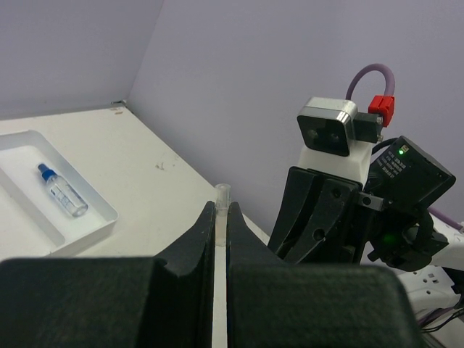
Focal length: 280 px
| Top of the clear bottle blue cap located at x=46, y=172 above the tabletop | 3cm |
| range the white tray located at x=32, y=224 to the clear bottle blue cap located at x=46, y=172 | 11cm |
